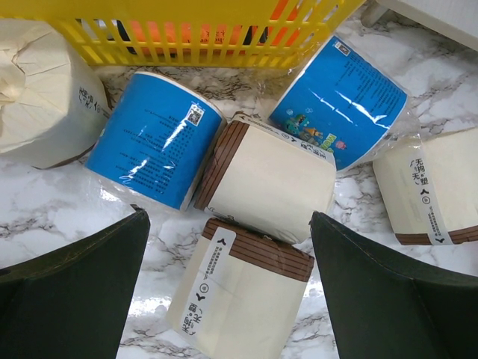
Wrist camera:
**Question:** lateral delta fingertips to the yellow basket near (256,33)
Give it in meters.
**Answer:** It's 0.021 m right.

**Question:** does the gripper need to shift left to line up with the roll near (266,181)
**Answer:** no

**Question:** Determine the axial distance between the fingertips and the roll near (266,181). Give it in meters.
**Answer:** Estimated 0.081 m.

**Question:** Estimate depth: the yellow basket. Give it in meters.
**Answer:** The yellow basket sits about 0.278 m away.

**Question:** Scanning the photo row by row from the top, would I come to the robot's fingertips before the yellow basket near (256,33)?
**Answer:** No.

